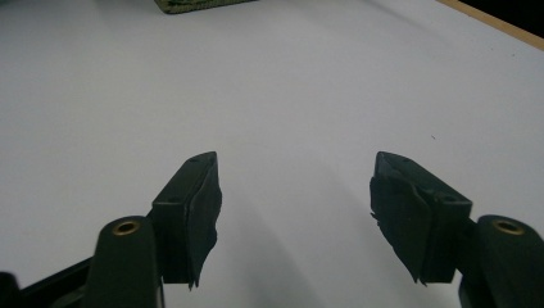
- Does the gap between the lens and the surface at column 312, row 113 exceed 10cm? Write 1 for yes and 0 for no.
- 1
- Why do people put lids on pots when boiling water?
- A lid traps heat, so the water boils faster.
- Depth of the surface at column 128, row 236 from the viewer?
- 6.1cm
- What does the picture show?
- An open black gripper is seen above a mostly empty pale surface, with a bit of something green at the top edge.
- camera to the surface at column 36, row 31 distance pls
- 25.1cm
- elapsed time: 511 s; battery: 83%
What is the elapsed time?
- The elapsed time is 511 seconds.
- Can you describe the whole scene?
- Two black gripper fingers reach in from the bottom left and right over a plain, pale surface. Part of a green object shows at the top edge, and a tan edge with a dark area beyond it is in the top right corner. Nothing is held between the fingers.
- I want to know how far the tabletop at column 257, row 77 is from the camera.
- 23.3cm
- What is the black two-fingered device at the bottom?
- Gripper
